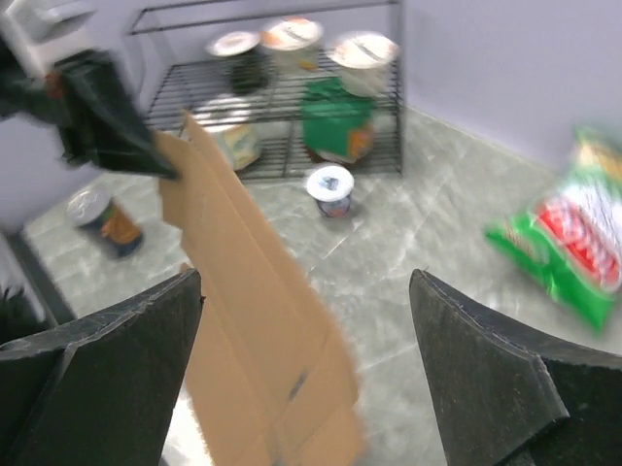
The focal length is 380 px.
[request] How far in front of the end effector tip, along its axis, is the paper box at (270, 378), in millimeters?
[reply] 19 mm
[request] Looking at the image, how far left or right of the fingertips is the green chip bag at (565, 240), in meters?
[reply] right 0.298 m
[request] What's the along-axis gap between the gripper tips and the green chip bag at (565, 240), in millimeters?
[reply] 202 mm
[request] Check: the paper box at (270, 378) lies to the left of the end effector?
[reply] yes
